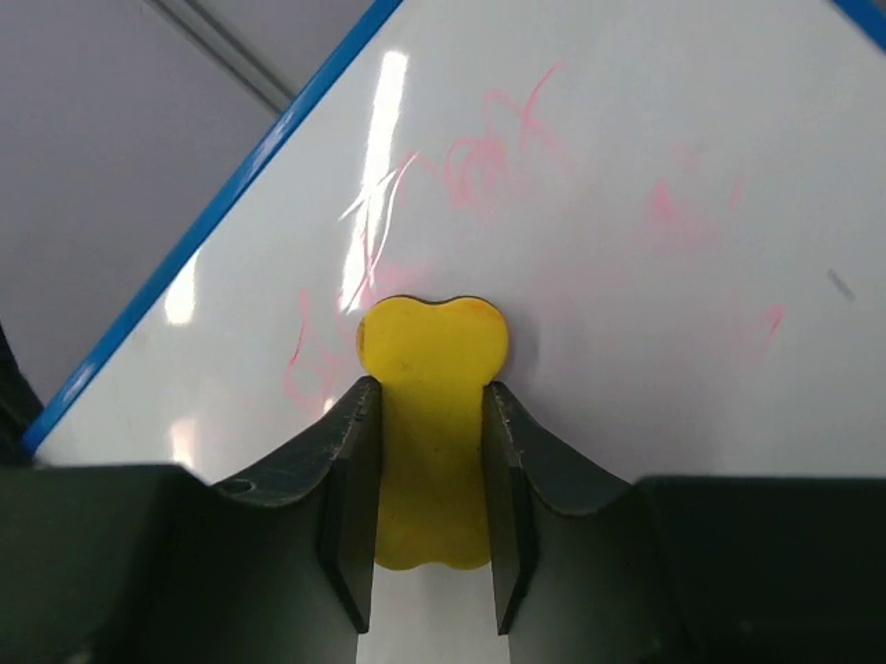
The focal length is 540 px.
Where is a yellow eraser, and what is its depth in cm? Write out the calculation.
Location: (432, 353)
Edge pixels: (432, 303), (432, 560)
Apparent span = 560 - 303 = 257 px
True span: about 6.7 cm
Distance = focal length * true span / apparent span = 540 * 6.7 / 257 = 14.1 cm
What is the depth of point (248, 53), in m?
0.519
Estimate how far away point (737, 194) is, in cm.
14.6
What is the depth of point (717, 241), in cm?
14.7
